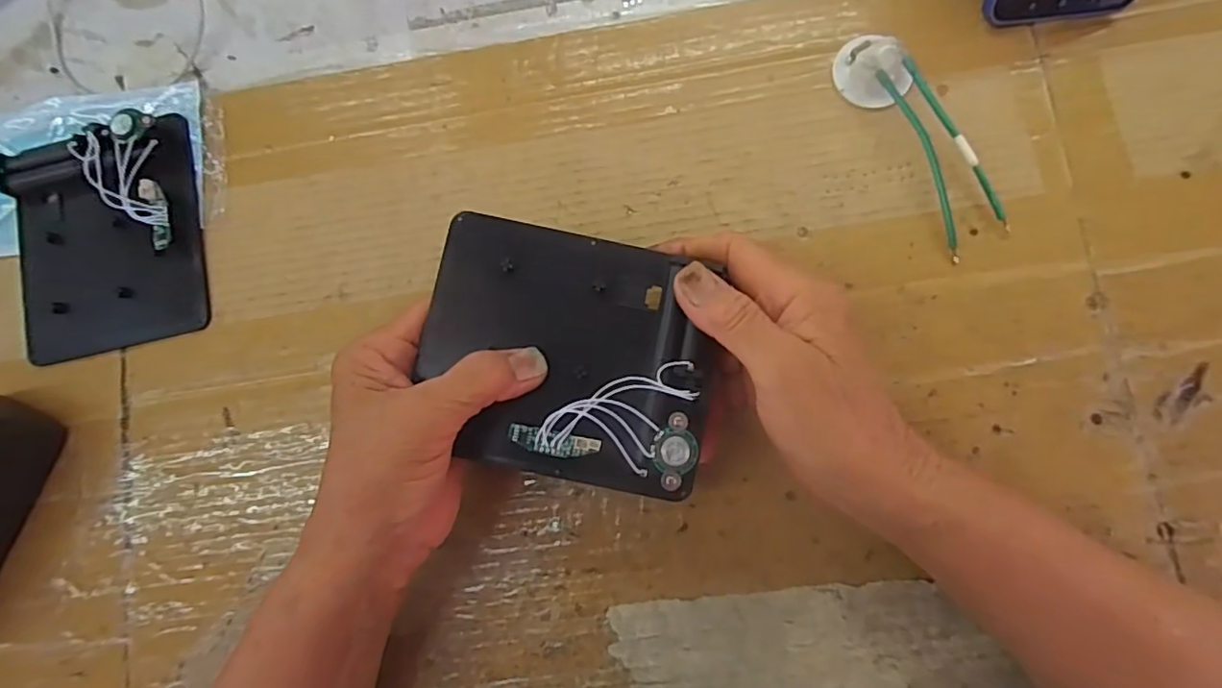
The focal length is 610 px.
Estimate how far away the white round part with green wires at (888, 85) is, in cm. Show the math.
Edges: (876, 34), (1005, 227)
True size: about 12.3 cm
Size in the image = sqrt((1005 - 876)^2 + (227 - 34)^2) = 232 px
Depth = focal length * true size / size in the image = 610 * 12.3 / 232 = 32.3 cm
